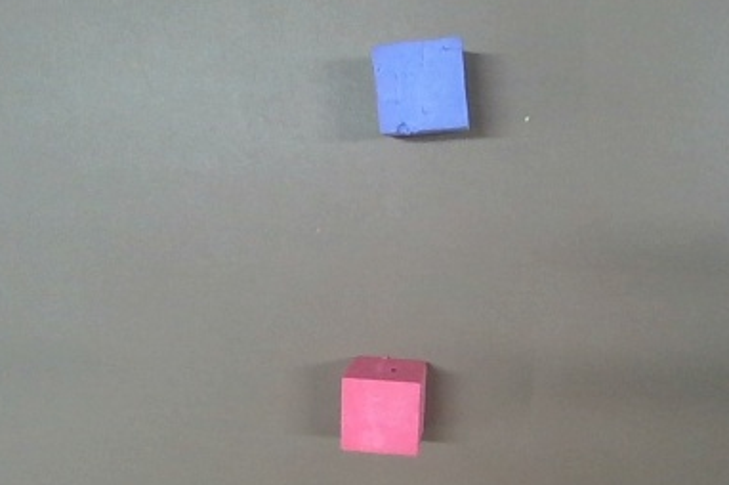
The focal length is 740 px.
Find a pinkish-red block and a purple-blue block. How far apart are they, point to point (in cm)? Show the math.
Pinkish-red block: at (382, 388), depth ~ 55.6 cm
Purple-blue block: at (420, 73), depth ~ 50.1 cm
Difference in the image plane ~ 21.9 cm
Depth difference = 55.6 - 50.1 = 5.5 cm
Total distance = sqrt(difference in the image plane**2 + depth difference**2) = sqrt(21.9**2 + 5.5**2) = 22.6 cm
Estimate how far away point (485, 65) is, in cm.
55.3
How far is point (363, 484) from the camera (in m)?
0.640
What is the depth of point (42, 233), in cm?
59.9
